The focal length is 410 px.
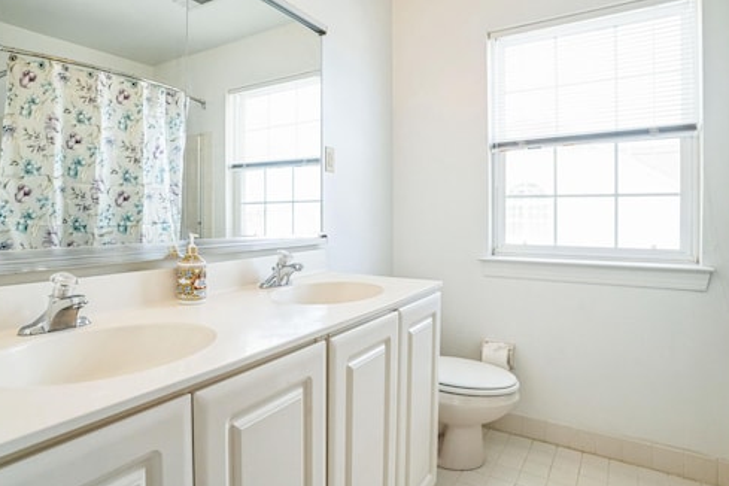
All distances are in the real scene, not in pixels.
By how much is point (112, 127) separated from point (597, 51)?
2090 millimetres

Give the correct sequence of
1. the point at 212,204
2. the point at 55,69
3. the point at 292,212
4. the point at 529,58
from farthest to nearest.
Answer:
the point at 529,58
the point at 292,212
the point at 212,204
the point at 55,69

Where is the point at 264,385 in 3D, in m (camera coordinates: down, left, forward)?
(0.28, 0.20, 0.81)

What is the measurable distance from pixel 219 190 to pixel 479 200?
1.37m

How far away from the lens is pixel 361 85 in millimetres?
2129

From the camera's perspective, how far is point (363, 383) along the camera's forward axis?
1.13 metres

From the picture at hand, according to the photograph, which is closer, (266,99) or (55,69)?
(55,69)

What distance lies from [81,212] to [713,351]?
2355 mm

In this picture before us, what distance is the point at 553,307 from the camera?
2.10 metres

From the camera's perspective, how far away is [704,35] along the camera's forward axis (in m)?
1.75

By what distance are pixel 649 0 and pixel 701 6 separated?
190 millimetres

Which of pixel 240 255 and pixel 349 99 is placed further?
pixel 349 99

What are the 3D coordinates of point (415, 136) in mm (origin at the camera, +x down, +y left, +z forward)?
(-614, -282, 2361)

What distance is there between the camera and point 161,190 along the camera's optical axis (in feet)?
3.97

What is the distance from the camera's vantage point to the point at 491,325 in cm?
223

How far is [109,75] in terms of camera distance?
3.48ft

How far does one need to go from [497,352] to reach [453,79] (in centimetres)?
145

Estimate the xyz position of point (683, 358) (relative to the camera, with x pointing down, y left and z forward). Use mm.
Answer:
(482, -1341, 1875)

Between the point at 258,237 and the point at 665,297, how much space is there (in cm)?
175

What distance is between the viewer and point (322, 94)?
1.84 m

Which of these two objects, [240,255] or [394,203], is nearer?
[240,255]

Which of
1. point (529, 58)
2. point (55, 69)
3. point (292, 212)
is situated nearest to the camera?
point (55, 69)

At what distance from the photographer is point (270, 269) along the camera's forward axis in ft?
5.27
